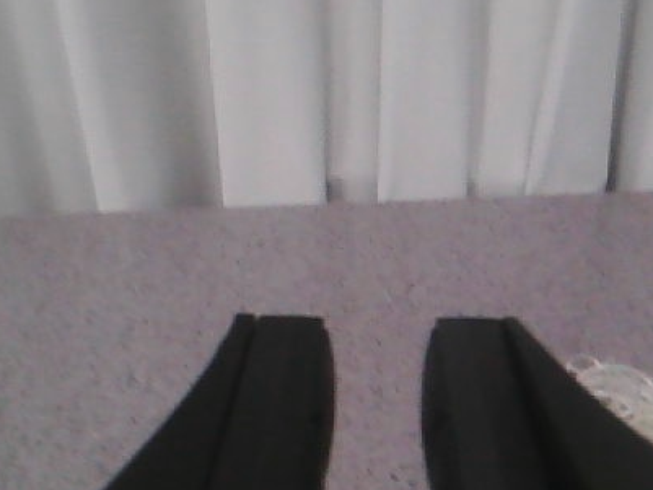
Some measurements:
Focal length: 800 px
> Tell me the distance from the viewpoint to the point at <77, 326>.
About 59.8 cm from the camera.
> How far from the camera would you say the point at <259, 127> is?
About 67.7 cm.
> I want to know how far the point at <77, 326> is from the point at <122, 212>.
Just about 15.5 cm.
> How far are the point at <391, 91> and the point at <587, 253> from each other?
I get 20.7 cm.
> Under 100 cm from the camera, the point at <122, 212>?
yes
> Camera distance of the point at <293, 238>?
I'd estimate 67.9 cm.
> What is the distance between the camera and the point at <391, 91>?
It's roughly 64.5 cm from the lens.
